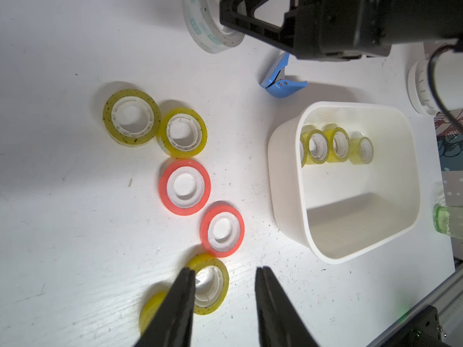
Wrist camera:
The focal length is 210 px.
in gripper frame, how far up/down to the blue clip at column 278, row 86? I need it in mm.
44 millimeters up
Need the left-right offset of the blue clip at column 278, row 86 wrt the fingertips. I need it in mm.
64 millimeters to the right
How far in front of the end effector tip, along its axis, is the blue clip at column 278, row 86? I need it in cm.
20.9 centimeters
